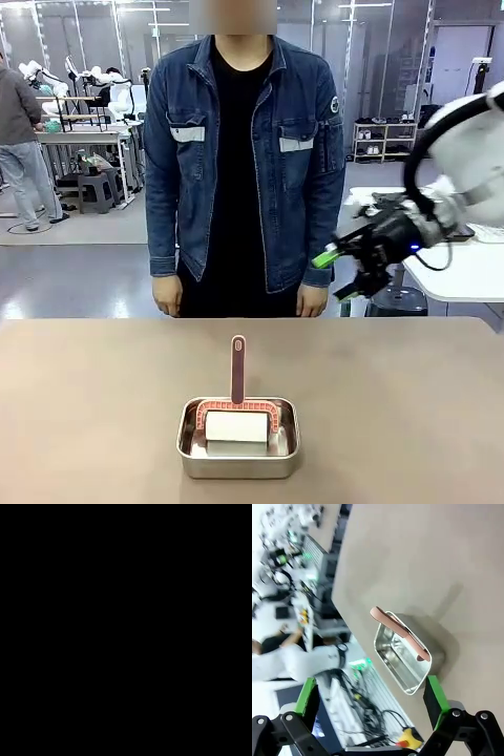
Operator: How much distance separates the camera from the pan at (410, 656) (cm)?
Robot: 47.2
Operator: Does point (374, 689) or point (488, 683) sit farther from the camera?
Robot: point (374, 689)
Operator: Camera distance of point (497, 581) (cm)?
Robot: 27.0
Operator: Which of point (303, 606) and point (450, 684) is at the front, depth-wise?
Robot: point (450, 684)
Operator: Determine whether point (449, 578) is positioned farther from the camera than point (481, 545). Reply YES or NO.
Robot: YES
